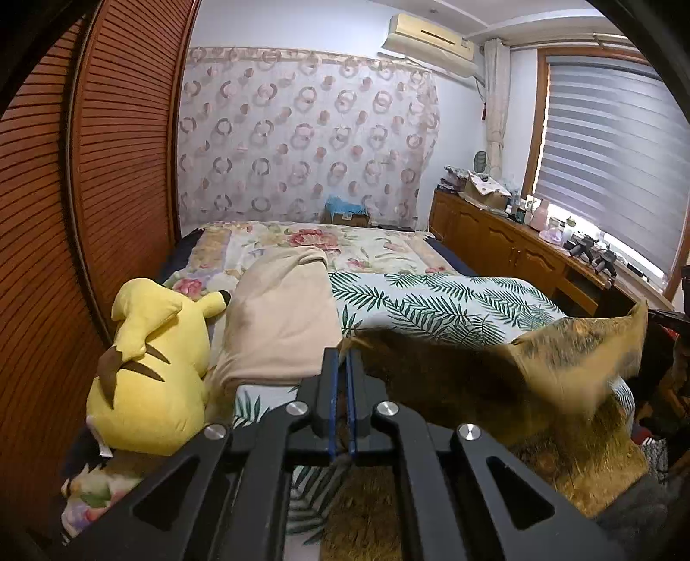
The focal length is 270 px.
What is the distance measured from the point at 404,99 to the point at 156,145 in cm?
191.8

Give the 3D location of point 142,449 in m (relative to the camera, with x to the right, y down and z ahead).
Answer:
(-0.297, 0.241, 0.255)

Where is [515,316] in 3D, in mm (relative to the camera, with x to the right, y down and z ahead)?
(344, 59, 444)

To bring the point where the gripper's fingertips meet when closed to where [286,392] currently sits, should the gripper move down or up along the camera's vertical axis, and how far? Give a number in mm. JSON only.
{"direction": "down", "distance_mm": 74}

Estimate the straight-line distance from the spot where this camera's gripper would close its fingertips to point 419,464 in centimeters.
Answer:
8.1

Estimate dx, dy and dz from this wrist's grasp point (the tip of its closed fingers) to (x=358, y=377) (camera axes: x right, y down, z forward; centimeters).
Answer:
(0.6, -0.2, -3.9)

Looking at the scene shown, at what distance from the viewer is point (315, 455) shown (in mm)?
62

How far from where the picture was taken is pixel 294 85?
62.46 inches

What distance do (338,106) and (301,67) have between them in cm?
46.1

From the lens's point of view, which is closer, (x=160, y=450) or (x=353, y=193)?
(x=160, y=450)

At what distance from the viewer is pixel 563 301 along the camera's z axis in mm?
1140

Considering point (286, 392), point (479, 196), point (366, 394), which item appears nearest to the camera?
point (366, 394)

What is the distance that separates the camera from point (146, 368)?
1.069 ft

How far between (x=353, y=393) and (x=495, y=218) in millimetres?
1944

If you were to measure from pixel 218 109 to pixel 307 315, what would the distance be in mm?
2034

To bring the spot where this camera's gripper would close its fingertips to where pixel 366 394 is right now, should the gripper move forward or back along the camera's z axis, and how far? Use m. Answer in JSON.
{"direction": "back", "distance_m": 0.049}

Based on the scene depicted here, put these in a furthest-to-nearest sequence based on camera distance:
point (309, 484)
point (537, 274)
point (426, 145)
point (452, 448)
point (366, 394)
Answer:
point (426, 145) > point (537, 274) > point (309, 484) > point (366, 394) > point (452, 448)

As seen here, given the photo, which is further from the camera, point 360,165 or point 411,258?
point 360,165

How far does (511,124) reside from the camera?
64.77 inches

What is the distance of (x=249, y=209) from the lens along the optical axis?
2005 millimetres

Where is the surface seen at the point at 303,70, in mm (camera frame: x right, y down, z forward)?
(-298, -1671, 1529)

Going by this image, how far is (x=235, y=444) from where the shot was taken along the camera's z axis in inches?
2.42

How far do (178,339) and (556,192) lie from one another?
2.350 metres

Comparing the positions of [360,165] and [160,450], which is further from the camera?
[360,165]

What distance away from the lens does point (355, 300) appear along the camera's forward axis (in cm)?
43.0

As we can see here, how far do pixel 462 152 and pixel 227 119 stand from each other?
2107 millimetres

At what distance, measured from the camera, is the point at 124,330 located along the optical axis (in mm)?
329
